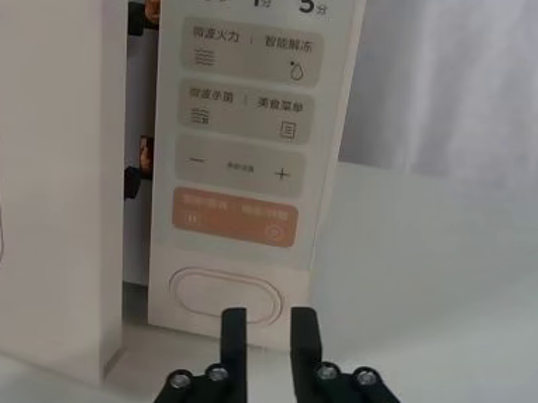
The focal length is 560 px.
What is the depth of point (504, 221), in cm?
46.9
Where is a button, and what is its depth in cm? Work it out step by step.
Pixel: (206, 292)
Opposite edges: (171, 285), (282, 305)
Size in the image = √((282 - 171)² + (305 - 285)²) = 113 px
True size ≈ 5.7 cm
Depth = focal length × true size / size in the image = 560 × 5.7 / 113 = 28.2 cm
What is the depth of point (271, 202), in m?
0.256
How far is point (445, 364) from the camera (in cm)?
31.3
